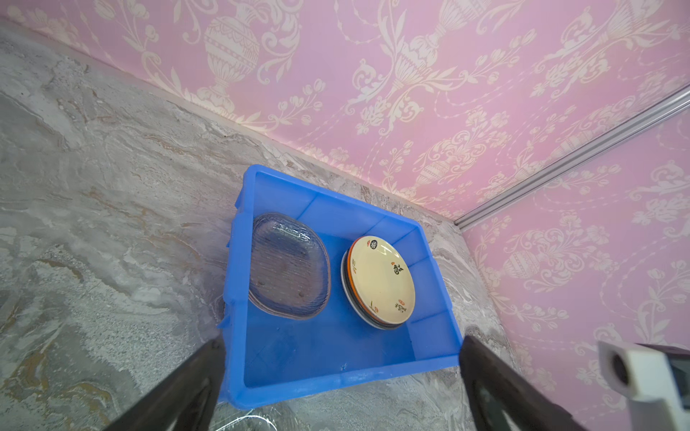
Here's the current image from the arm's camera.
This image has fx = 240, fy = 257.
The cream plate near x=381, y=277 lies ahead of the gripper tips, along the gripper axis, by 11 inches.
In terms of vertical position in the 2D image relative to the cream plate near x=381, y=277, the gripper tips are further down.
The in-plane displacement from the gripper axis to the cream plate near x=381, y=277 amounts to 3 inches right and 9 inches down.
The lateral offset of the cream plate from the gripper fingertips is 3 inches right.
